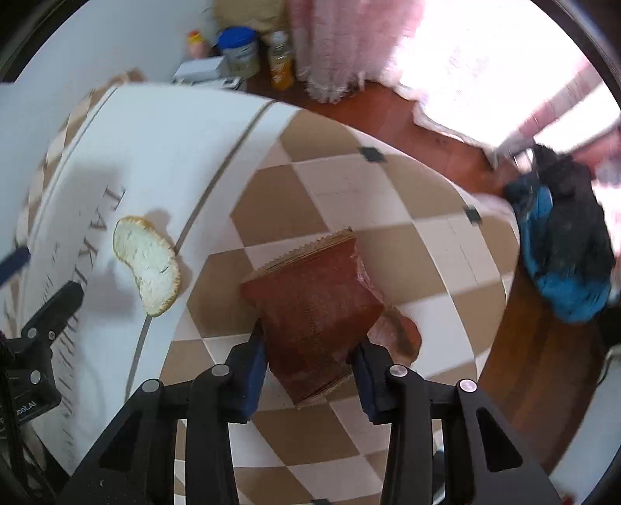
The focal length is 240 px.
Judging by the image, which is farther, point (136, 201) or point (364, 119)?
point (364, 119)

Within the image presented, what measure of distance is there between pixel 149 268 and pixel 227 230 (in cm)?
6.0

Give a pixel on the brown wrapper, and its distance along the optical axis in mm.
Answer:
(316, 306), 96 mm

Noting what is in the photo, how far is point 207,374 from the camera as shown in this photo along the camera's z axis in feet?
0.235

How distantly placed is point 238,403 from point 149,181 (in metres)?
0.164

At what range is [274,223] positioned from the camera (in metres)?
0.139

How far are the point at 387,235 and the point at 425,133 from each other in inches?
27.47

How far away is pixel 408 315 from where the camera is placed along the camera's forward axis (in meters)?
0.131

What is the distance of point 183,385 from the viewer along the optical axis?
69 mm

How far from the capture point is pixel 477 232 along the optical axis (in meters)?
0.141

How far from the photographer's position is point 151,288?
131mm

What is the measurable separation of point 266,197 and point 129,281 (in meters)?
0.114

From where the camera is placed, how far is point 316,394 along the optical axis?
0.330 ft

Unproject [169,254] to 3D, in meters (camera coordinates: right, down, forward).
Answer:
(-0.088, -0.006, 0.134)

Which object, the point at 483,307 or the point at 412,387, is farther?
the point at 483,307

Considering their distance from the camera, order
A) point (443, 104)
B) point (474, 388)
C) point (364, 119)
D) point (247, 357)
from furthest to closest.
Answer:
point (364, 119) → point (443, 104) → point (247, 357) → point (474, 388)

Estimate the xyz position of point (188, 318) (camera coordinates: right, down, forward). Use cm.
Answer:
(-7.4, 3.3, 13.2)

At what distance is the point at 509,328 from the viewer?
1.765 feet
